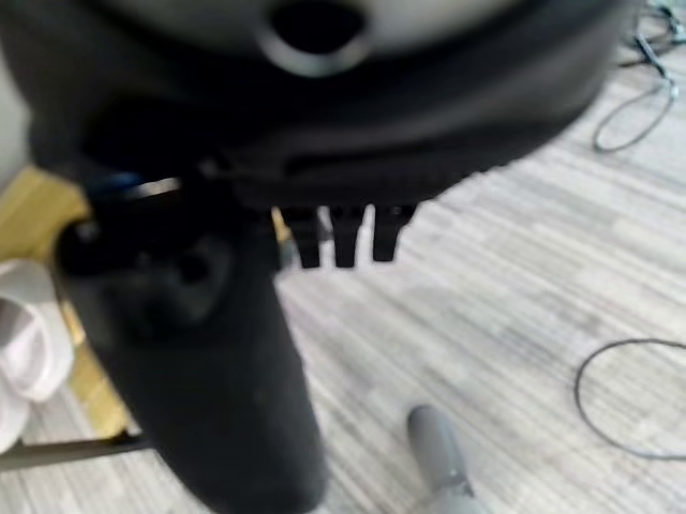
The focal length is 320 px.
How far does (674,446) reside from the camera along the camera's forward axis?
0.423 meters

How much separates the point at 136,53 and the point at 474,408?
1.892 ft

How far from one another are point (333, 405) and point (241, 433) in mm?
540

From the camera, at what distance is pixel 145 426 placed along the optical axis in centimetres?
7.0

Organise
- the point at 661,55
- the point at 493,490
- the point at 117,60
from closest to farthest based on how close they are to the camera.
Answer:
the point at 117,60
the point at 493,490
the point at 661,55

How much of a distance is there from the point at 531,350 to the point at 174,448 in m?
0.560

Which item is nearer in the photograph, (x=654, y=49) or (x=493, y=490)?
(x=493, y=490)

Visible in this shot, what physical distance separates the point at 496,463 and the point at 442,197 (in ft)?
1.507

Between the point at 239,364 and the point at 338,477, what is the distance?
567 millimetres

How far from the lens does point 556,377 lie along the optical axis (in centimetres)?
49.1

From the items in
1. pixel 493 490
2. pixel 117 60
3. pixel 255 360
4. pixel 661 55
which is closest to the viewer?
pixel 117 60

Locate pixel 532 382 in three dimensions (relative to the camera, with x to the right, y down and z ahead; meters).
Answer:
(0.292, 0.175, 0.497)

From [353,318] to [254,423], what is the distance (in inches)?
21.46

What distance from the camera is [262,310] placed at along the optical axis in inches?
2.71

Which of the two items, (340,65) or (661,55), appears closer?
(340,65)

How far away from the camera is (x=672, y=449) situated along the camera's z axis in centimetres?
42.3

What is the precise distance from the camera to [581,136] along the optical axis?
59.6 centimetres

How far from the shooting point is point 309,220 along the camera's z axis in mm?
94

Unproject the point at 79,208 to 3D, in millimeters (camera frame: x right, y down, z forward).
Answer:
(-400, -93, 494)

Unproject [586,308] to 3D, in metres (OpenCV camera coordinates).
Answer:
(0.384, 0.063, 0.507)

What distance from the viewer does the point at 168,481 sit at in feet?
2.039

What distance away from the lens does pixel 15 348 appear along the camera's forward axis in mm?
395
